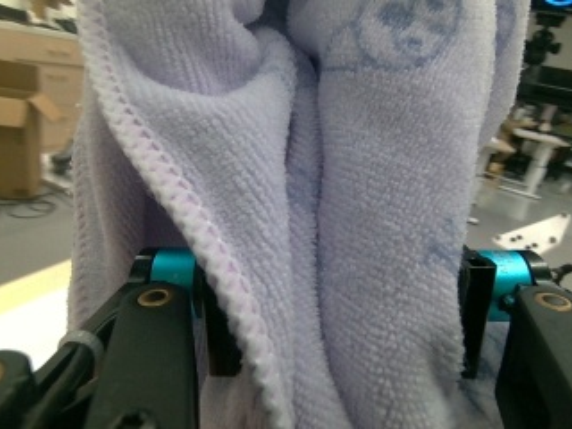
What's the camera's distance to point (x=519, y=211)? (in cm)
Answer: Depth: 366.9 centimeters.
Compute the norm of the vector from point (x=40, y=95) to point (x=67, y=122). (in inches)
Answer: Estimated: 24.1 inches.
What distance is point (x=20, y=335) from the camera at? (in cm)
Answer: Point (x=20, y=335) sits about 37.7 centimeters away.
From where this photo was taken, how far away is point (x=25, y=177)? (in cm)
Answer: 201.6 centimeters from the camera.
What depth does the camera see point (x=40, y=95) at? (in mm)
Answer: 2042 millimeters from the camera.
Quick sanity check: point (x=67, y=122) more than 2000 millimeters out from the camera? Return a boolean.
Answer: True
